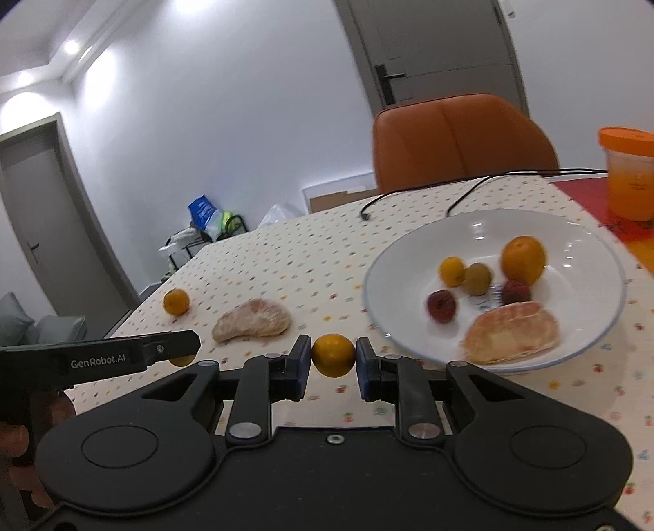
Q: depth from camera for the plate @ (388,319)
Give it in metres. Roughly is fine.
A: 0.21
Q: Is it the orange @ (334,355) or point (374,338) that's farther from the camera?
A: point (374,338)
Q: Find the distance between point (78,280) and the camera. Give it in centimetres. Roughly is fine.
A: 192
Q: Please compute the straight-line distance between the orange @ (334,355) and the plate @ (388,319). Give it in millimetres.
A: 97
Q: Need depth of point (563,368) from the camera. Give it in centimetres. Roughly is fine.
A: 15
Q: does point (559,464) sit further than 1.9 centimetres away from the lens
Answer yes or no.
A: yes
